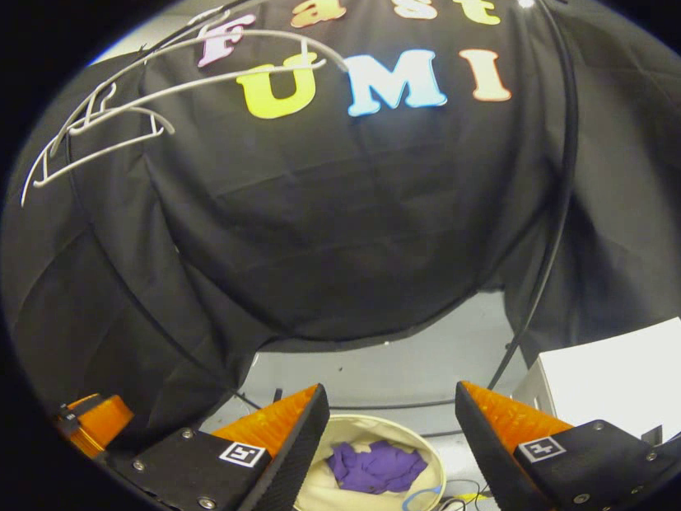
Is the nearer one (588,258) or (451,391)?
(588,258)

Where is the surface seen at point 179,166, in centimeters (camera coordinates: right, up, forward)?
(-73.2, 44.4, 95.3)

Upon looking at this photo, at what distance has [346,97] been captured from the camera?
0.822 m

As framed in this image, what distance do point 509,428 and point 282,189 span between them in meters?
1.046

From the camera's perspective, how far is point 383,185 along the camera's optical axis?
3.190ft

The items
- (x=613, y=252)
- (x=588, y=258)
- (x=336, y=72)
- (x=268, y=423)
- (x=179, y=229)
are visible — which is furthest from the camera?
(x=179, y=229)

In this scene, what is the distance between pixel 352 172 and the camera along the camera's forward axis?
957mm

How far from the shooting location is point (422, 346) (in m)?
1.187

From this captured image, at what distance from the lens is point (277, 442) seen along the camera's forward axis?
0.271 ft

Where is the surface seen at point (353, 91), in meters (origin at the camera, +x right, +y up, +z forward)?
(0.014, 0.687, 0.800)

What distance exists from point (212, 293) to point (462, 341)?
1.285 m

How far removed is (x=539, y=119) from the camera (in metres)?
0.667

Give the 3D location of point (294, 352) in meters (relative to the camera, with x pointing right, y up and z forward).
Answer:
(-0.262, -0.572, 1.304)

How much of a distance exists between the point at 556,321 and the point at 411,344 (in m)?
0.712

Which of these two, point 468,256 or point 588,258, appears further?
point 468,256

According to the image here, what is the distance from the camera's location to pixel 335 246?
110.8 cm

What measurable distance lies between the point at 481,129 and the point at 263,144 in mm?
844

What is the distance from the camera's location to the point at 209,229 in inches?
42.01

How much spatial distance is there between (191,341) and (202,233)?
580 mm

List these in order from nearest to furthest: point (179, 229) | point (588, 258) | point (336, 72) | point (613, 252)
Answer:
point (613, 252) < point (588, 258) < point (336, 72) < point (179, 229)

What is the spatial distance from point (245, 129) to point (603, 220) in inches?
51.82

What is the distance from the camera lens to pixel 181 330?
41.34 inches

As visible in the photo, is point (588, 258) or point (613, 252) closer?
point (613, 252)
